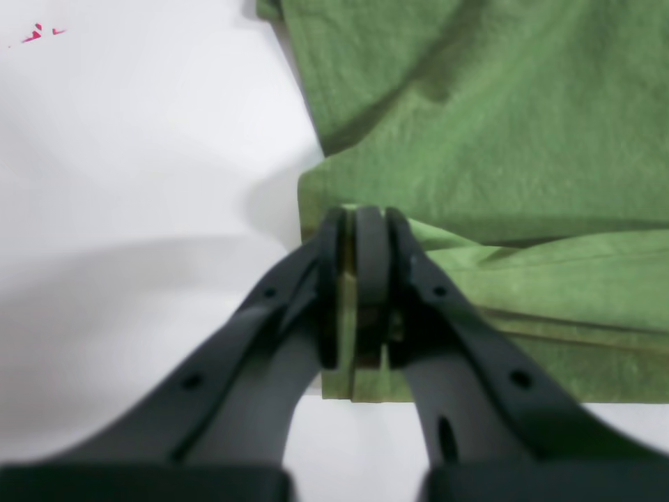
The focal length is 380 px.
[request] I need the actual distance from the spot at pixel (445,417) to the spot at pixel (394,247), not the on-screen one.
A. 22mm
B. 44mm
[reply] B
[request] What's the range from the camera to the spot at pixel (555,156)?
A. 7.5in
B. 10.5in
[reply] A
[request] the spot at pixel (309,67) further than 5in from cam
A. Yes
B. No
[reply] A
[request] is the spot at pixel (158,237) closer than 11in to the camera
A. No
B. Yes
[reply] B
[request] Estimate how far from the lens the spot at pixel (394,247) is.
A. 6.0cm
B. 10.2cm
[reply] B
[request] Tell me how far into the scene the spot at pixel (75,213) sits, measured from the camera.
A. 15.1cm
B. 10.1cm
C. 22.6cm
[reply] C
